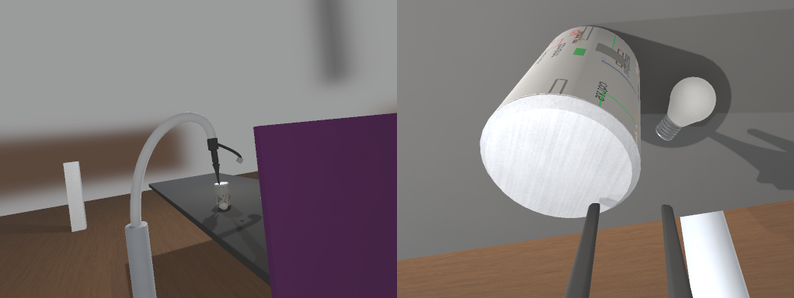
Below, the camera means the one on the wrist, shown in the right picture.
Q: Estimate the straight-line distance from the gripper tips to the bulb. In centimeters, please. Roughly is fine.
A: Approx. 9 cm.
